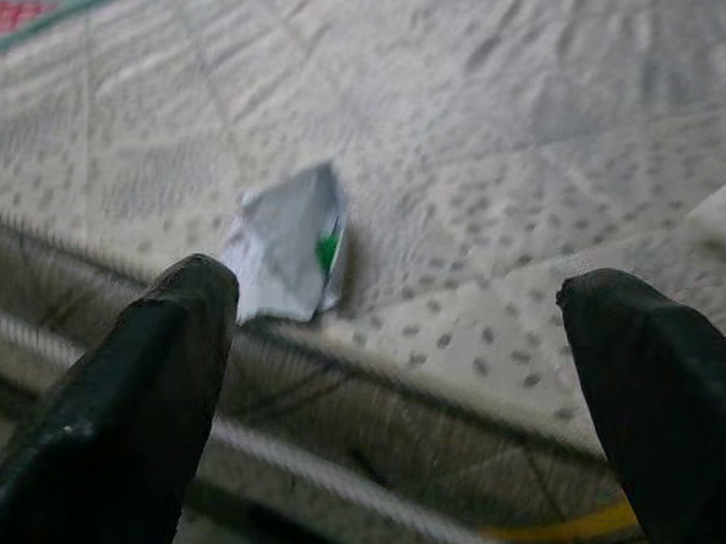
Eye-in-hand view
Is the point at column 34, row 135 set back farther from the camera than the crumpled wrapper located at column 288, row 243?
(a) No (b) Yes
(b) Yes
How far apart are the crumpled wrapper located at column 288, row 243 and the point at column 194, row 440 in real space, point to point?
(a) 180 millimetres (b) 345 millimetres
(a) 180 millimetres
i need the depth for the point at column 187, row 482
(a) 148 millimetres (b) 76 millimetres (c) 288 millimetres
(b) 76 millimetres
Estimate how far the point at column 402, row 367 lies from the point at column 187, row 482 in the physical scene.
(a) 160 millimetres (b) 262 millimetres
(a) 160 millimetres
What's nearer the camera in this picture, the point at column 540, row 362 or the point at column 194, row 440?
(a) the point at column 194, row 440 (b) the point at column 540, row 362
(a) the point at column 194, row 440
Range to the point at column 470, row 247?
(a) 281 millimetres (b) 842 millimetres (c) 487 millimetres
(a) 281 millimetres
